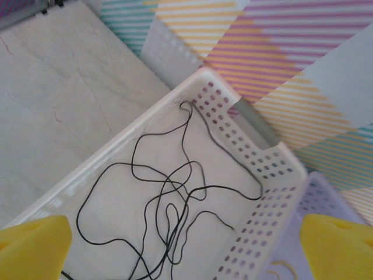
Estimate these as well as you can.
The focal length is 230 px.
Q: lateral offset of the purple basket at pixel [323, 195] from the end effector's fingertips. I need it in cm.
For the purple basket at pixel [323, 195]: 20.0 centimeters right.

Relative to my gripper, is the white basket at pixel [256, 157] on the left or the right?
Going by the photo, right.

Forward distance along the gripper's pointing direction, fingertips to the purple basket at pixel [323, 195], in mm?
Close to 189 millimeters.

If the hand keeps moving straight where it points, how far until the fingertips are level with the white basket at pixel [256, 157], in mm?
About 229 millimeters, forward only.

